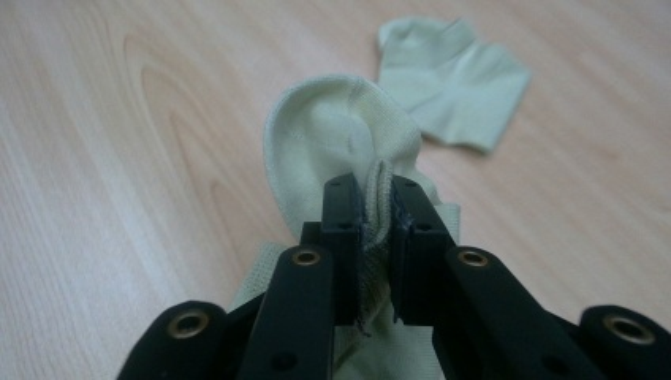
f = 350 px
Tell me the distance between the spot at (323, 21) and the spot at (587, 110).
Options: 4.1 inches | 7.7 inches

7.7 inches

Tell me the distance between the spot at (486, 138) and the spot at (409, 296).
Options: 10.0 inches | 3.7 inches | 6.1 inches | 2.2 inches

6.1 inches

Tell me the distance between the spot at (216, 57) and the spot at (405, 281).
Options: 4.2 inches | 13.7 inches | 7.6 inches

7.6 inches

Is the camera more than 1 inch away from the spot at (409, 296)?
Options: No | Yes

Yes

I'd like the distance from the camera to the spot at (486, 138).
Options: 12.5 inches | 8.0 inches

8.0 inches

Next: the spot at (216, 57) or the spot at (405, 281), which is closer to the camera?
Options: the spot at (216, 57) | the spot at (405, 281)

the spot at (405, 281)

